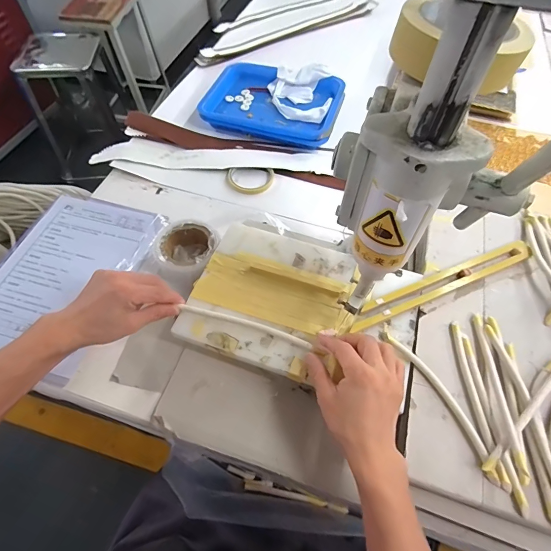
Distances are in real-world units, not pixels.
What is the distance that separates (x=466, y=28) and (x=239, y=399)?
1.413ft

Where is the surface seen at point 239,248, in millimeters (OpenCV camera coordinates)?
(-54, -41, 523)

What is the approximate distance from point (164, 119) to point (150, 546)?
0.76m

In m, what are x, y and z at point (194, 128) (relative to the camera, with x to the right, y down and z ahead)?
(-0.174, -0.315, 0.756)

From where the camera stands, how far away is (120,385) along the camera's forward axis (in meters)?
0.47

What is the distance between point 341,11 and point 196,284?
0.96 meters

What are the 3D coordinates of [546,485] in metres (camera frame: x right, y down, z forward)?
(0.273, 0.212, 0.356)

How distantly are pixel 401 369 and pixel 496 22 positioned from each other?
330 millimetres

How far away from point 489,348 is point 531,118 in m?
0.62

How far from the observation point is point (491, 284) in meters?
0.50

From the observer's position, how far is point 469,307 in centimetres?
47.4

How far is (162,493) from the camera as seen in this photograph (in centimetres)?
58.6

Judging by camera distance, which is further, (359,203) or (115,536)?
(115,536)

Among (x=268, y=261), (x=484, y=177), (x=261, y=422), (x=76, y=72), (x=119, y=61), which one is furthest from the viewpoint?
(x=119, y=61)

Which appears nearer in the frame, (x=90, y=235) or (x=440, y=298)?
(x=440, y=298)

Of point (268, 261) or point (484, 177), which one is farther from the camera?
point (268, 261)

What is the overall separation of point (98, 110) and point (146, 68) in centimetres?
38.0

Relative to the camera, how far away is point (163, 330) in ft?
1.68

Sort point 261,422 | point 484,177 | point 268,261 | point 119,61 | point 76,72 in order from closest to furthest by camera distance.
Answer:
point 484,177
point 261,422
point 268,261
point 76,72
point 119,61

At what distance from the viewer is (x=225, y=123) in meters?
0.74

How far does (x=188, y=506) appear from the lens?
44.7 centimetres

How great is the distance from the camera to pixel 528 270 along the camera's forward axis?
505 millimetres

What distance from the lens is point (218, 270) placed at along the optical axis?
0.50 m
